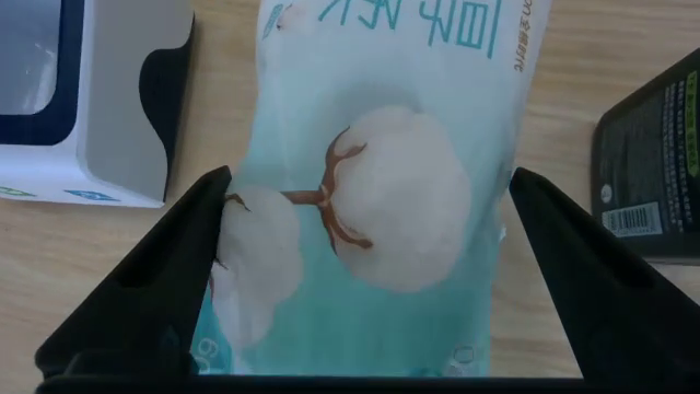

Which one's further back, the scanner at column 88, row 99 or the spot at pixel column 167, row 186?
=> the spot at pixel column 167, row 186
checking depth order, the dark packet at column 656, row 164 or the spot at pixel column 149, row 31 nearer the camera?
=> the dark packet at column 656, row 164
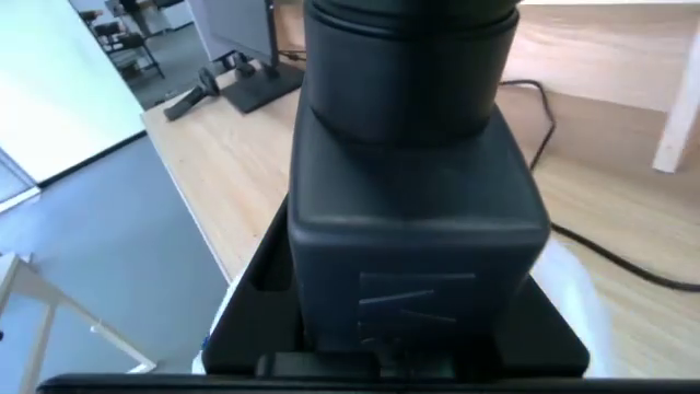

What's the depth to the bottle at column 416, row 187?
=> 5.6 cm
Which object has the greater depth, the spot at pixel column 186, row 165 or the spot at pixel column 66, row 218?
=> the spot at pixel column 66, row 218
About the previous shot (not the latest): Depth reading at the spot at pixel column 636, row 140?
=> 13.2 cm
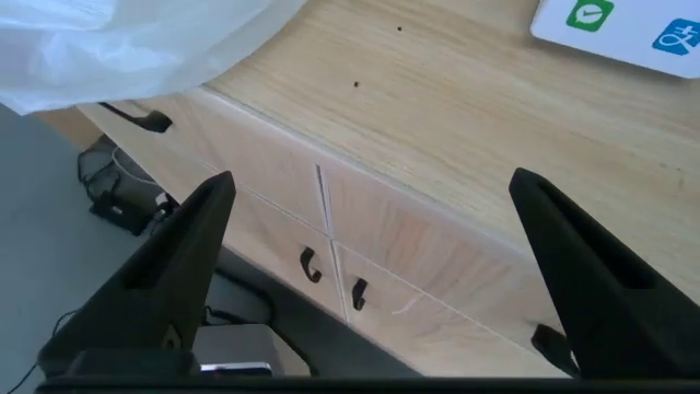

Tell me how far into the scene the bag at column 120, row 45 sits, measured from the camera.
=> 15.8 cm
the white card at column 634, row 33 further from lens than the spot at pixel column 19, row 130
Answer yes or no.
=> no
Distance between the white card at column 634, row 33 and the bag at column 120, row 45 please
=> 27.0 cm
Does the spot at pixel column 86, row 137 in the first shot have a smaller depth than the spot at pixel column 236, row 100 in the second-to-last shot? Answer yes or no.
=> yes
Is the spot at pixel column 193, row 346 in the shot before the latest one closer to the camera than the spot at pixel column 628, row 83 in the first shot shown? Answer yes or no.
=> no
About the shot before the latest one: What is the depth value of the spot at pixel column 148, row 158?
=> 292.3 cm
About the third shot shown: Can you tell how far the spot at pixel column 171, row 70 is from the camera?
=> 17.7 cm
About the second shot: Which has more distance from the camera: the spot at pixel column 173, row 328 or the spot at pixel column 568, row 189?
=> the spot at pixel column 173, row 328
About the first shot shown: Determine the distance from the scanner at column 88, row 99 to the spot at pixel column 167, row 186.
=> 6.2 cm
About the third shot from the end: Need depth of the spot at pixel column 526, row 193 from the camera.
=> 11.1 cm
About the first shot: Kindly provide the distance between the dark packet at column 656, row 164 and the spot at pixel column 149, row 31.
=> 21.4 cm
